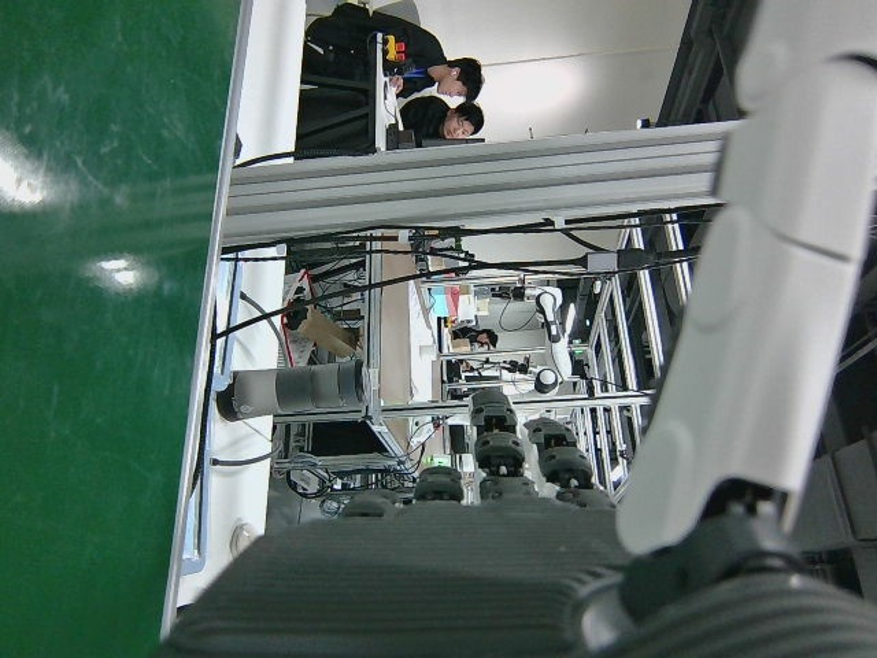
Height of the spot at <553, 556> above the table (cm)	14.8
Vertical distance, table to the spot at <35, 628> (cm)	0.0
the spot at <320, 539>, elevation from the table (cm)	11.8
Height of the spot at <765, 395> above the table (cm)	16.8
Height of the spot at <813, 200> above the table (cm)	17.4
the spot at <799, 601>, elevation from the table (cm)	16.7
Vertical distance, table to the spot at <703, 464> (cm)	16.3
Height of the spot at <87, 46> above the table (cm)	0.0
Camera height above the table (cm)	14.0
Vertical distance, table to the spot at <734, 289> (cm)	16.7
